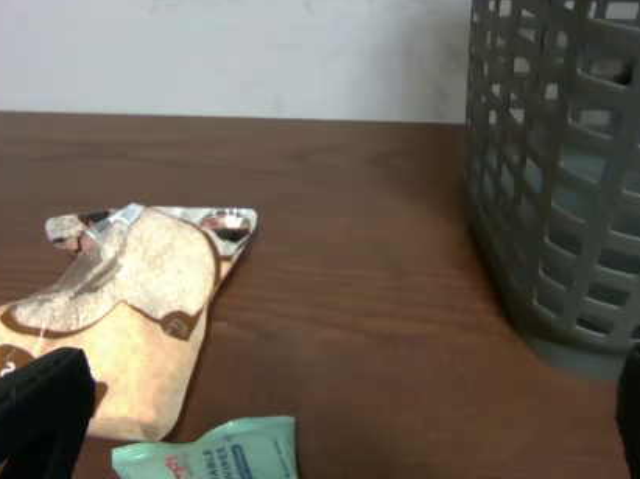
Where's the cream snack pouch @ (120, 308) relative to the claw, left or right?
left
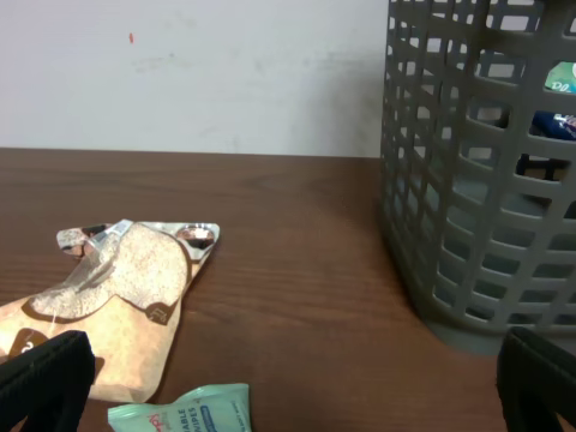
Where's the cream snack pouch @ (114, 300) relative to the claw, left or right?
left
